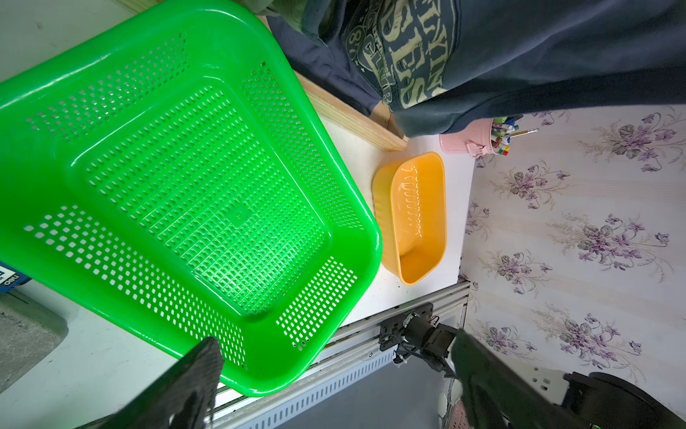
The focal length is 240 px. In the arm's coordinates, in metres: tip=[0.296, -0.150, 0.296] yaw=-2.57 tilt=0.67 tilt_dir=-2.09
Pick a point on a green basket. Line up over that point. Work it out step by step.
Green basket: pixel (194, 219)
Spot straight below the gripper: (217, 220)
Error right in the image ≈ -0.026 m
Error up in the image ≈ 0.004 m
Image right, in the arm's axes = (cos(yaw), sin(yaw)) = (cos(-2.57), sin(-2.57)) = (-0.841, -0.541)
Image up, in the arm's axes = (-sin(yaw), cos(yaw)) = (0.541, -0.841)
Move = error right × image right + error up × image up = -0.026 × (-0.841, -0.541) + 0.004 × (0.541, -0.841) = (0.024, 0.011) m
New position = tip + move = (0.296, -0.150) + (0.024, 0.011) = (0.320, -0.139) m
Distance to move = √(0.024² + 0.011²) = 0.026 m
Lined up before moving (within 0.02 m)? 0.026 ≥ 0.02, so no
